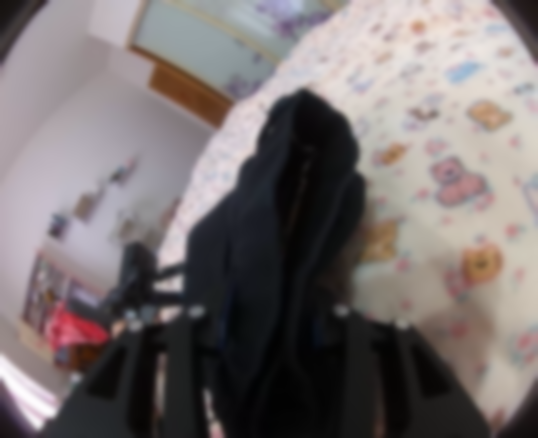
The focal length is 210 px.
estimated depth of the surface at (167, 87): 2.65m
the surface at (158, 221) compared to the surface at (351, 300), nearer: the surface at (351, 300)
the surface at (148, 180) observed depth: 2.51m
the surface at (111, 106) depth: 2.24m
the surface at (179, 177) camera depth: 2.81m
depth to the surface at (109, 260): 1.96m
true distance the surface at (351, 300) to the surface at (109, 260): 2.77m
